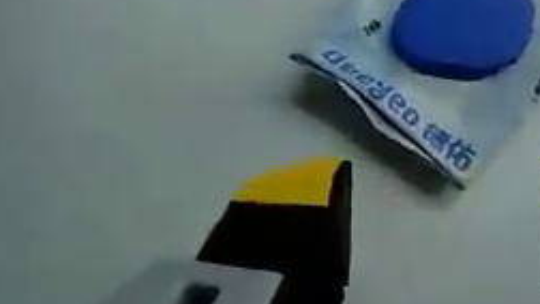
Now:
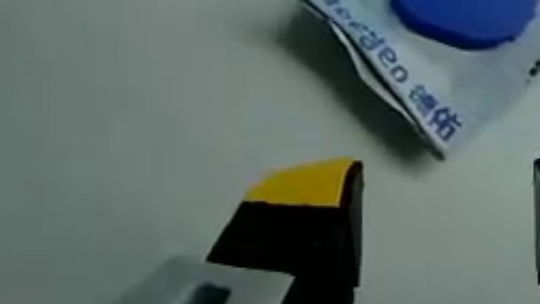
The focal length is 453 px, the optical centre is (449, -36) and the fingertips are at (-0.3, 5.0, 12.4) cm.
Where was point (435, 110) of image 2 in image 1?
[450, 144]
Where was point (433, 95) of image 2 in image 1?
[446, 130]
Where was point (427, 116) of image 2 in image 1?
[443, 151]
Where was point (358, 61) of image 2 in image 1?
[370, 112]
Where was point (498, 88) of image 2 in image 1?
[507, 112]
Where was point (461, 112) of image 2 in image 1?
[475, 141]
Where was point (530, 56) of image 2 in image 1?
[533, 75]
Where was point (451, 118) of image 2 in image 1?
[465, 149]
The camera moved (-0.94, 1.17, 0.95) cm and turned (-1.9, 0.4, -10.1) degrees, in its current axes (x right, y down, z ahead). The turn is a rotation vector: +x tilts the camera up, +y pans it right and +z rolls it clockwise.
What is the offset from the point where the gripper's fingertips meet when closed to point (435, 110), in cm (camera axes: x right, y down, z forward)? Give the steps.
Same point in image 1: (450, 144)
Lens distortion: too large to triangulate
Depth by eye ~ 19.5 cm
Right of the camera ~ -0.6 cm
Down from the camera ~ 6.5 cm
Offset = (right, down, depth) - fingertips = (-0.6, 6.5, 19.5) - (-0.3, 5.0, 12.4) = (-0.3, 1.5, 7.1) cm
Would the fingertips close on that exact spot? no
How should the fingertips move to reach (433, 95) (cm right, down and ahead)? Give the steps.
Same point in image 1: (446, 130)
Lens distortion: too large to triangulate
Depth by eye ~ 20.1 cm
Right of the camera ~ -0.7 cm
Down from the camera ~ 6.0 cm
Offset = (right, down, depth) - fingertips = (-0.7, 6.0, 20.1) - (-0.3, 5.0, 12.4) = (-0.4, 1.0, 7.7) cm
Would the fingertips close on that exact spot? no
